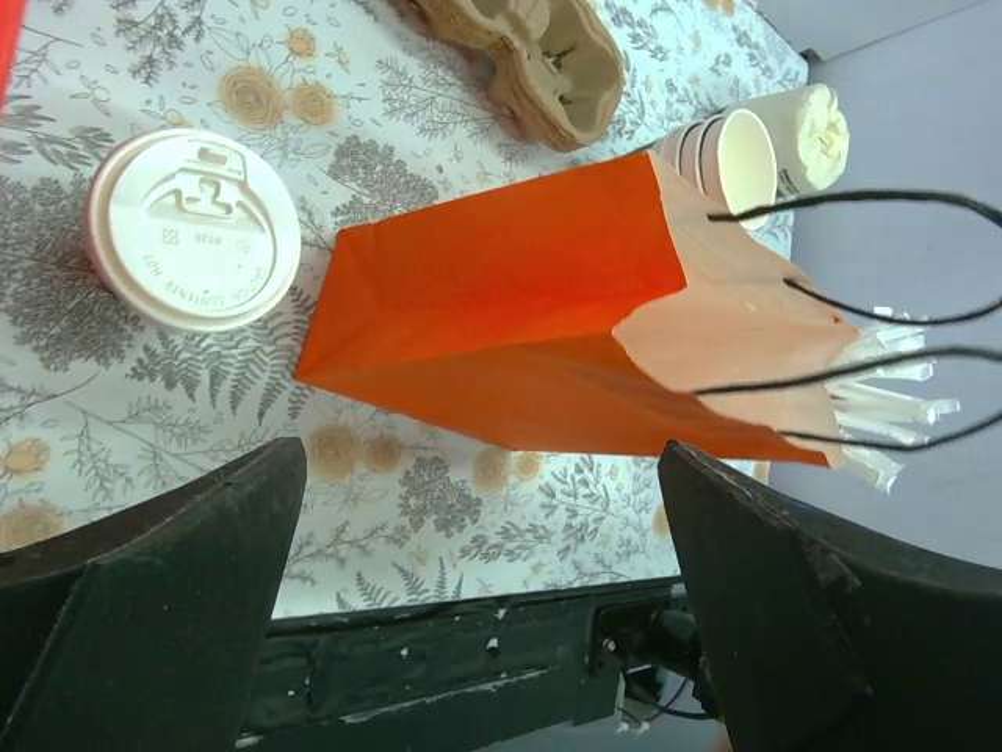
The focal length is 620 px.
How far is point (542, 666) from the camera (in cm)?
57.0
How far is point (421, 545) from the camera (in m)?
0.479
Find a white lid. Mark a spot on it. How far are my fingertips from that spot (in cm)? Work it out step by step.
Where the fingertips would meet: at (483, 456), depth: about 14.9 cm
White lid: at (193, 220), depth: about 26.4 cm
Ahead = object depth - fingertip depth = 26.4 - 14.9 = 11.5 cm
Right of the fingertips: about -12.7 cm
Down from the fingertips: about -8.8 cm
Distance = sqrt(ahead^2 + right^2 + down^2) = sqrt(11.5^2 + (-12.7)^2 + (-8.8)^2) = 19.3 cm
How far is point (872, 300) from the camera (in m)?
0.794
